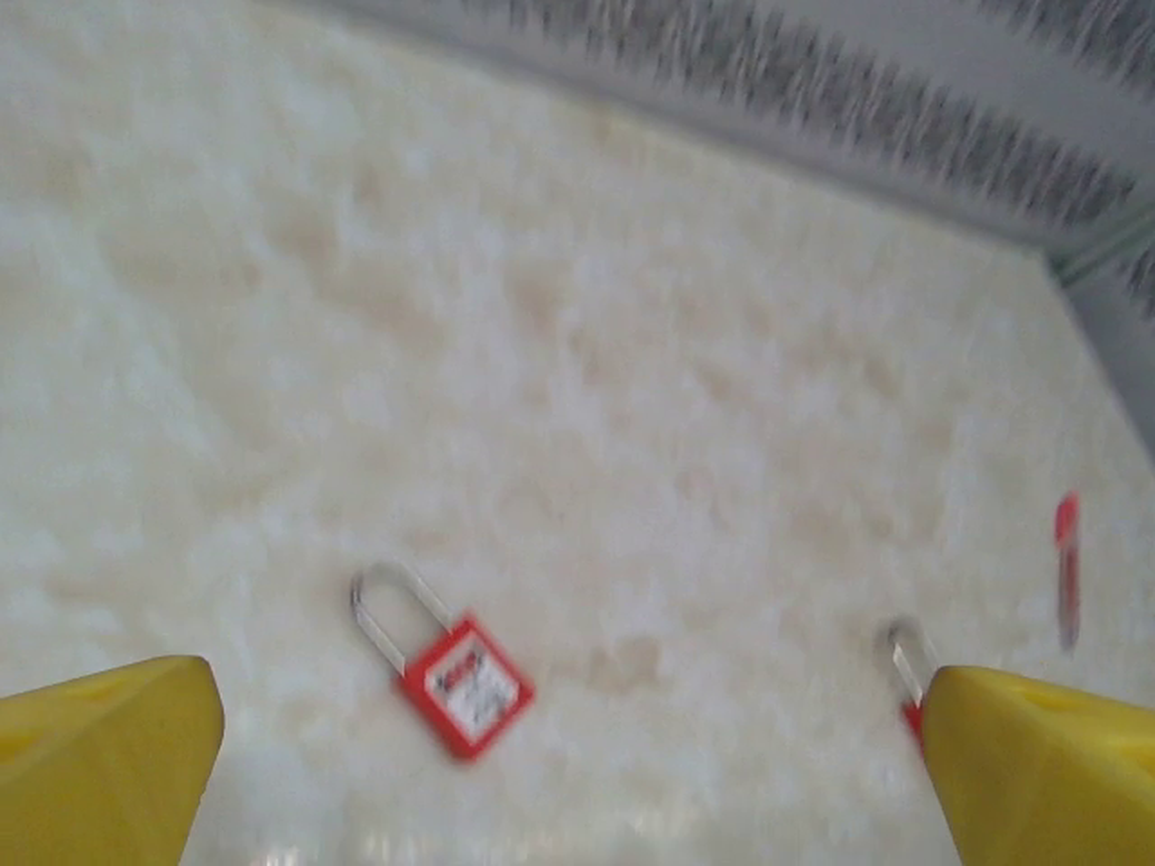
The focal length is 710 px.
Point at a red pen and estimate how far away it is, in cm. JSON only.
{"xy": [1069, 509], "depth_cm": 55.5}
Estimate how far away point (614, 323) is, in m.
0.441
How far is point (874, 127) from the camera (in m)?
0.610
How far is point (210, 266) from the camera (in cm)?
34.3
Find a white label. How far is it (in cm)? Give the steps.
Pixel: (471, 684)
Edge pixels: (445, 657), (500, 719)
Size in pixels = √((500 − 445)² + (719 − 657)²) = 83 px
Real size ≈ 3.3 cm
Depth = focal length × real size ÷ size in pixels = 710 × 3.3 ÷ 83 = 28.2 cm
